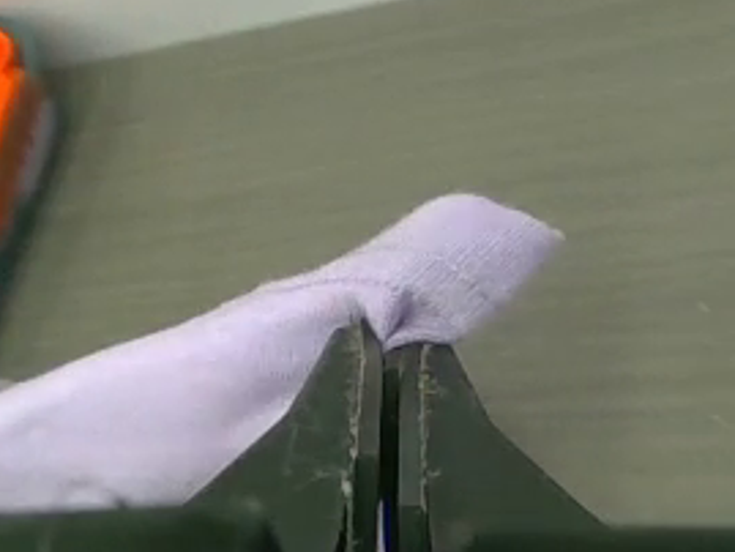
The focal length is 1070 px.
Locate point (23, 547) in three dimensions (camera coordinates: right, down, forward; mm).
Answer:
(-11, 9, 35)

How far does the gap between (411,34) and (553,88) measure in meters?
0.13

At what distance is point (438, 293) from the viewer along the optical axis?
14.6 cm

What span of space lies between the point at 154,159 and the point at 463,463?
75.1 centimetres

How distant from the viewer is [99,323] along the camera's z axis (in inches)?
30.24

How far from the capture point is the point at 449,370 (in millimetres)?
127

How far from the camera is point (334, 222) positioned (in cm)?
71.0

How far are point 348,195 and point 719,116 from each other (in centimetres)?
24.5

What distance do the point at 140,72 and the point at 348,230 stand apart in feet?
0.92

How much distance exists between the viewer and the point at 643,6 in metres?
0.67

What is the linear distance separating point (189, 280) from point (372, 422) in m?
0.65

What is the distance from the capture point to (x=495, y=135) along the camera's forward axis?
68.3cm

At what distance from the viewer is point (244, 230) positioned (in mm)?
745

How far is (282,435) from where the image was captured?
0.339 feet

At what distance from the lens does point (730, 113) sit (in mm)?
611

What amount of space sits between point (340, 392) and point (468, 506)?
0.110 feet

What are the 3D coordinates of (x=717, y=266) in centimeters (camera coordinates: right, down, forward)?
(19.1, -0.5, 57.4)

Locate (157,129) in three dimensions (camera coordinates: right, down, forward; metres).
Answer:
(-0.162, -0.114, 0.834)
